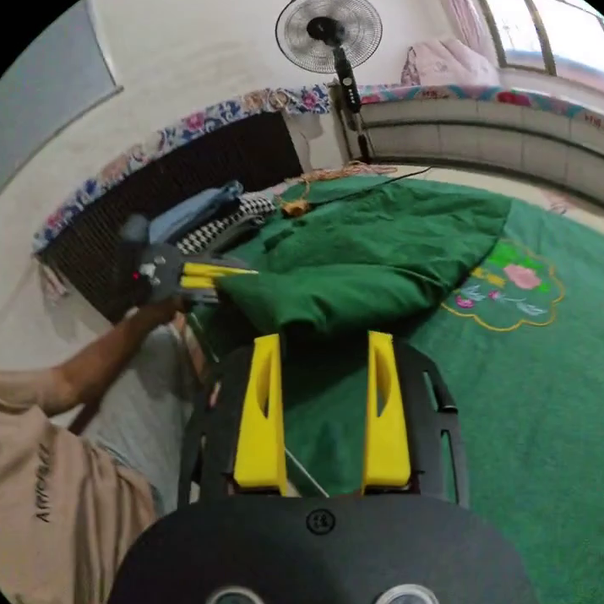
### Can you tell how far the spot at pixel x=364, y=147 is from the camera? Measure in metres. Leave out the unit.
1.262

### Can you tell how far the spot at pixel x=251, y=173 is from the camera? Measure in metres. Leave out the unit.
1.222

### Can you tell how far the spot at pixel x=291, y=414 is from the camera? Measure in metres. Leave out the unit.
0.278

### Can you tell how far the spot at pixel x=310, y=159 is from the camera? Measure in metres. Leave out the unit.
1.485

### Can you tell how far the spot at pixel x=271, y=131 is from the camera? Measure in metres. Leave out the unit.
1.173

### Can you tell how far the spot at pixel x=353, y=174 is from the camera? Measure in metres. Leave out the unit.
0.947

